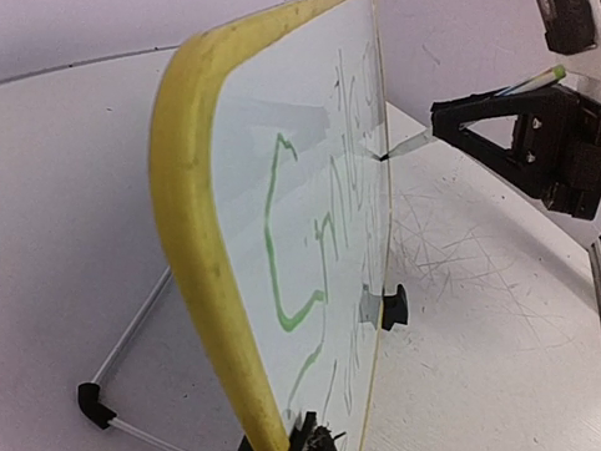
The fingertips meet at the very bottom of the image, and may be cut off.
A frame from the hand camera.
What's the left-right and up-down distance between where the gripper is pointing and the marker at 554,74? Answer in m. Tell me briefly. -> Jog 0.161 m right and 0.080 m up.
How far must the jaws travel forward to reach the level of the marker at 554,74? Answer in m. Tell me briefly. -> About 0.172 m, forward only.
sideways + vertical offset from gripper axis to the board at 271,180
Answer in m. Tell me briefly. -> Approximately 0.004 m left and 0.062 m up.
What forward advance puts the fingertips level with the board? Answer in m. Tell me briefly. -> 0.012 m ahead.
